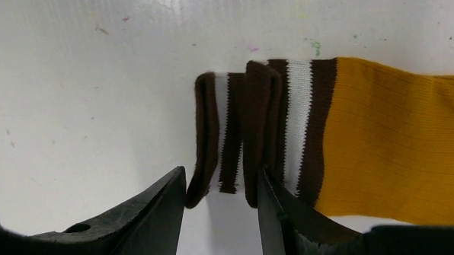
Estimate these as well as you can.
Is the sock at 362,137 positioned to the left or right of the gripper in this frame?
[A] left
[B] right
[B] right
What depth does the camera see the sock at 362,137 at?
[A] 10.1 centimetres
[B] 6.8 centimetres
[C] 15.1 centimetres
[C] 15.1 centimetres
